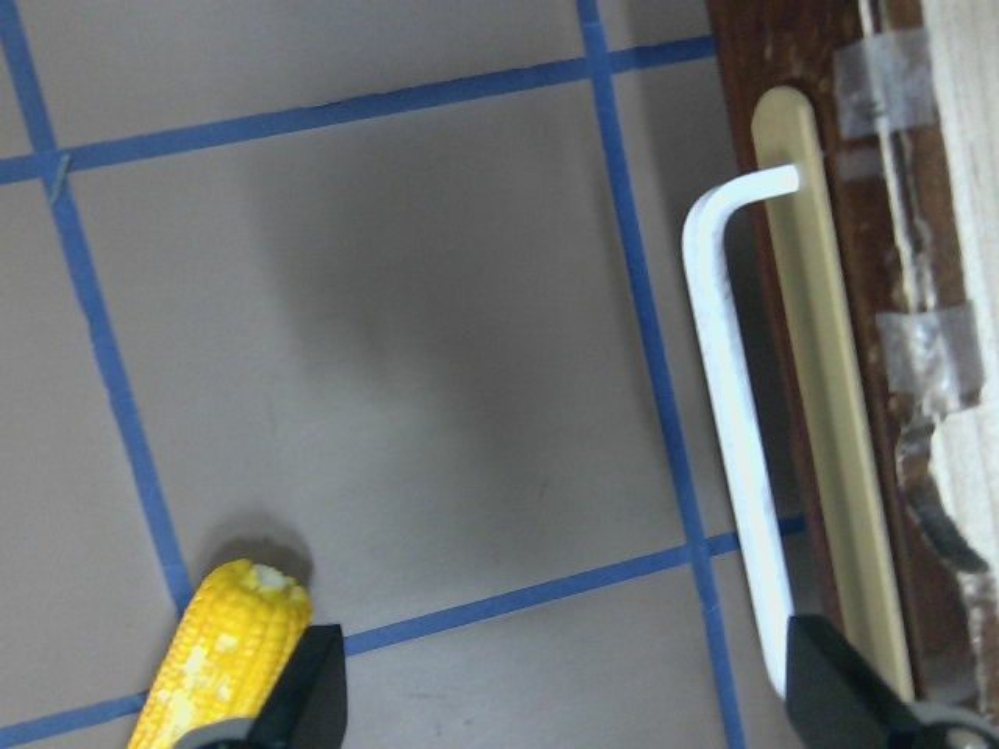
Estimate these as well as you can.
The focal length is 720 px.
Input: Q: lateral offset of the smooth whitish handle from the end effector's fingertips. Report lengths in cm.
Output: 5.8 centimeters right
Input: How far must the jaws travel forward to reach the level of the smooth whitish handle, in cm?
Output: 9.4 centimeters
